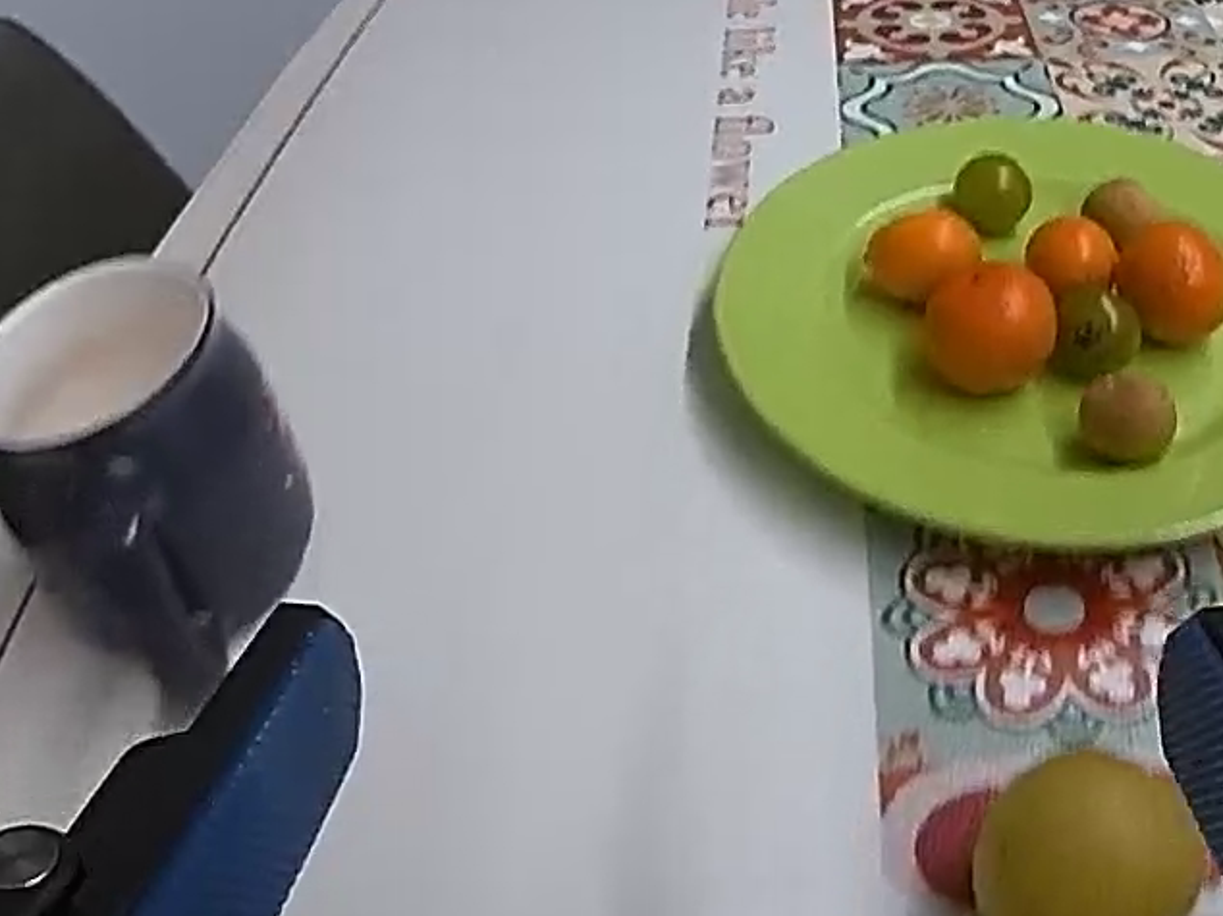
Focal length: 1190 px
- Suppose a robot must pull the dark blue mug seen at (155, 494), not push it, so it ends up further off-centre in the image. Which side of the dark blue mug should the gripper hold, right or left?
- left
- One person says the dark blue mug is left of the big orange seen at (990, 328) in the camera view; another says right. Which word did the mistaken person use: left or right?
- right
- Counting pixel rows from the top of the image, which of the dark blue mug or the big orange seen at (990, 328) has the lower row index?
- the big orange
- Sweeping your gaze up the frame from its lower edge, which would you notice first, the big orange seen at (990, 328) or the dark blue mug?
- the dark blue mug
